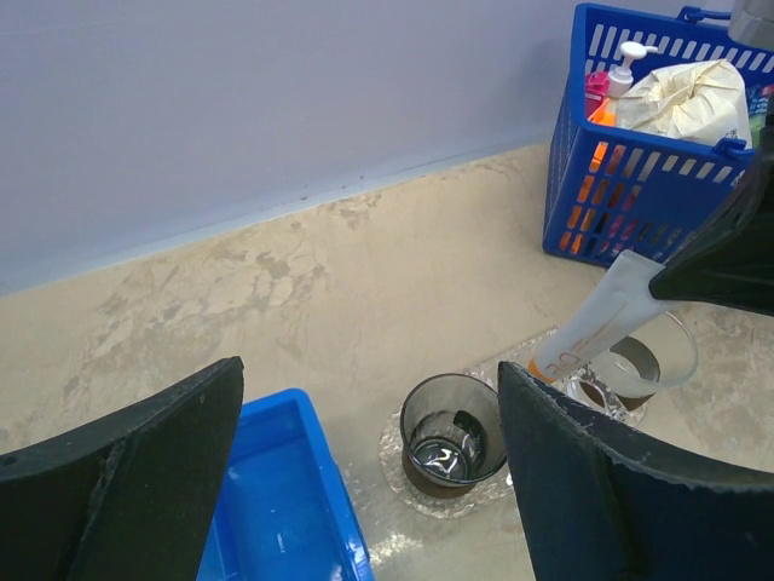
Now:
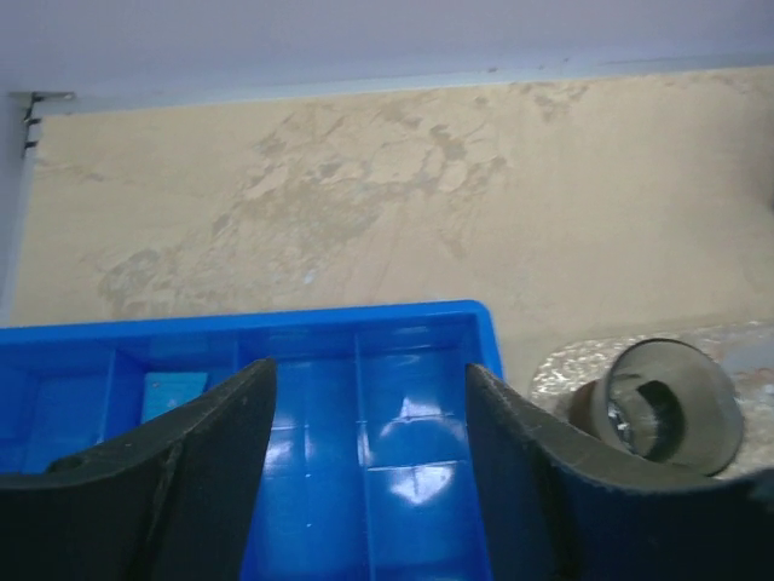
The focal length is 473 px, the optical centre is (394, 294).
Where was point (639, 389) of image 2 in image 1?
[454, 421]
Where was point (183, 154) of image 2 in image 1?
[28, 333]
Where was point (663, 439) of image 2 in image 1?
[480, 453]
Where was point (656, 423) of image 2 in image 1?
[475, 442]
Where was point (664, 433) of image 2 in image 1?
[480, 448]
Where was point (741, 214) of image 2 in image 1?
[520, 261]
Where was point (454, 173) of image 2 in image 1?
[281, 288]
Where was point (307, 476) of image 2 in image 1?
out of view
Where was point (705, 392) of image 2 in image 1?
[487, 407]
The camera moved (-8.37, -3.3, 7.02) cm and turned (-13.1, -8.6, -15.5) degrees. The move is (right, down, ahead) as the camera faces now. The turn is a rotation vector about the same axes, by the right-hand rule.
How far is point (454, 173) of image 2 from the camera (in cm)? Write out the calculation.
Match in image 1: (281, 288)
Lens distortion: small
With the camera's turn undone = (281, 288) rotated by (13.1, 8.6, 15.5) degrees = (371, 159)
Parallax in x = 371 - 454 = -83 px
Pixels from centre = 371 - 394 = -23 px
Depth = (focal length * move right - pixels from centre * move ahead) / parallax = (473 * (-8.37) - (-23) * 7.02) / (-83) = (-3959.01 - (-161.46)) / (-83) = -3797.55 / (-83) = 45.8 cm
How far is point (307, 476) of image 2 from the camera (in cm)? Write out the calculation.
Match in image 1: out of view, so can't triangulate
Depth by eye ~ 34.6 cm
